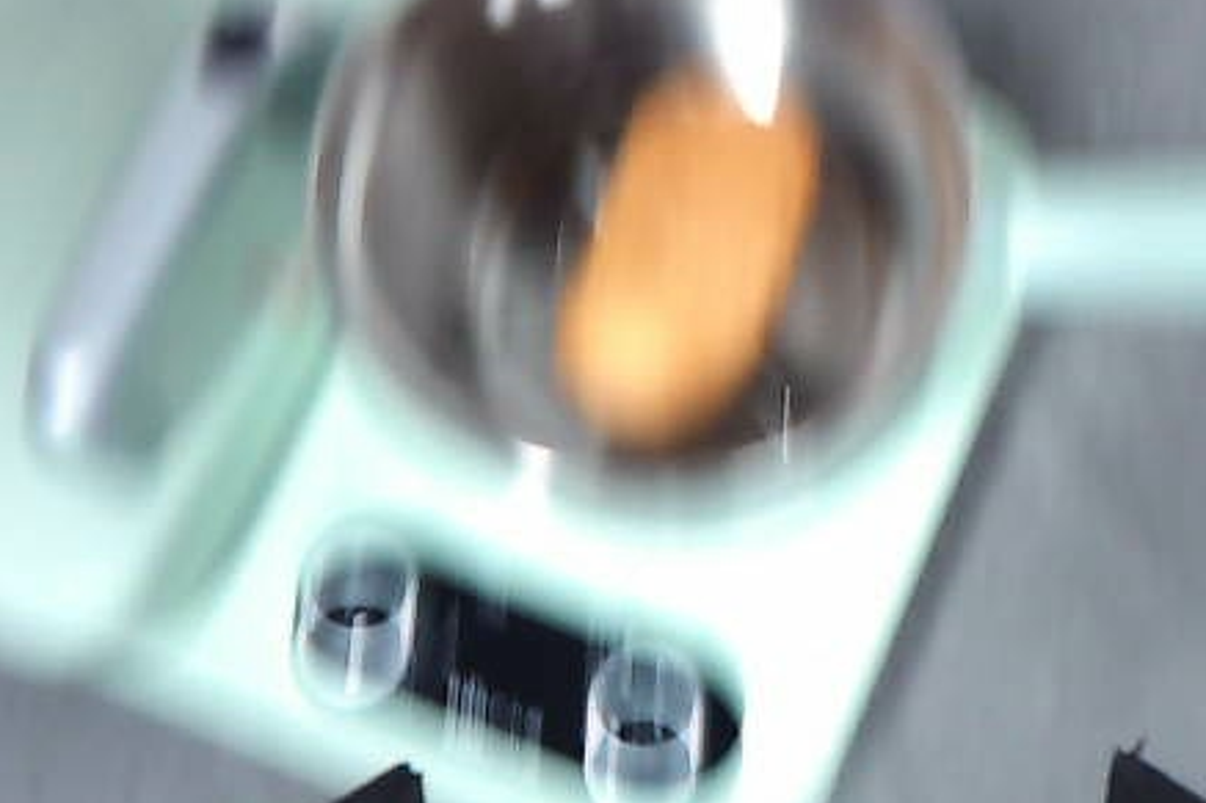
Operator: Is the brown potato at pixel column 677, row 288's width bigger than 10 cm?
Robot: No
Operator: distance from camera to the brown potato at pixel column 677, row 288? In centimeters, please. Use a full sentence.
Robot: The depth of the brown potato at pixel column 677, row 288 is 29.2 cm.
